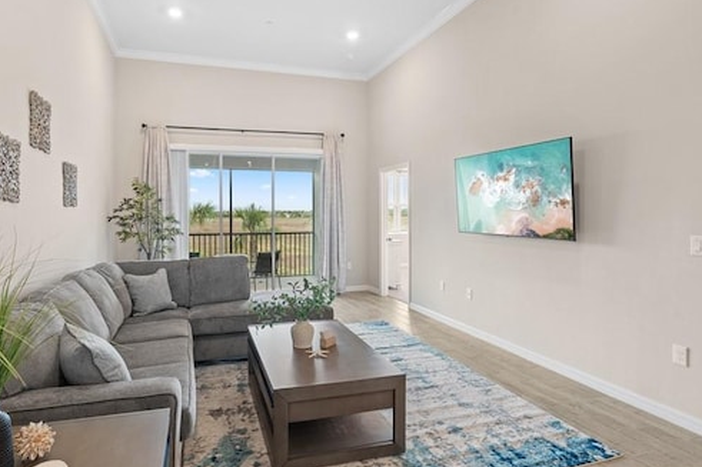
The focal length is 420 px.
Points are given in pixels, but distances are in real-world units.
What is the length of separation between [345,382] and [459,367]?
5.79 ft

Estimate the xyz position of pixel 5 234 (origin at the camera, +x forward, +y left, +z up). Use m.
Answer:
(2.24, 1.98, -0.01)

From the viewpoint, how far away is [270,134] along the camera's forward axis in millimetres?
6465

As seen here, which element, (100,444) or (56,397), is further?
(56,397)

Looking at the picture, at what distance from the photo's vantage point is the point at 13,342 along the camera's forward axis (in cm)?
120

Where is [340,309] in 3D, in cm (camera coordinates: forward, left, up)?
(572, 16, -102)

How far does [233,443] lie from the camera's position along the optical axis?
2.36 meters

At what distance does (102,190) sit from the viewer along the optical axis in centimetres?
482

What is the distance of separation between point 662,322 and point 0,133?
415 centimetres

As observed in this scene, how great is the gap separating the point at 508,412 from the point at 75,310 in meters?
2.78

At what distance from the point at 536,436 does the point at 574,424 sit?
0.34 m

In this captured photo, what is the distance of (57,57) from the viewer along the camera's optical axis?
3.16 metres

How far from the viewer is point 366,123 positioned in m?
7.05

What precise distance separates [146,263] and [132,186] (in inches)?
80.8

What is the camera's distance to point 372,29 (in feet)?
17.1

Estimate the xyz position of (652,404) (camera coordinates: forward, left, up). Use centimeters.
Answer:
(293, -194, -111)

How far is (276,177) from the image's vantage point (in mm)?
6597

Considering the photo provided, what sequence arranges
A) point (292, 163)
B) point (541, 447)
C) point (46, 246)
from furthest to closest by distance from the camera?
point (292, 163), point (46, 246), point (541, 447)

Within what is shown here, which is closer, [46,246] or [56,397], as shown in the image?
[56,397]

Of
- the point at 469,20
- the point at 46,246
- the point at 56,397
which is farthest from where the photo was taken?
the point at 469,20

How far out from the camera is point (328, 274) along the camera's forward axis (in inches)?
270

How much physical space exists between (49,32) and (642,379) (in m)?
4.87

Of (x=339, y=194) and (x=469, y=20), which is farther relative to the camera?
(x=339, y=194)
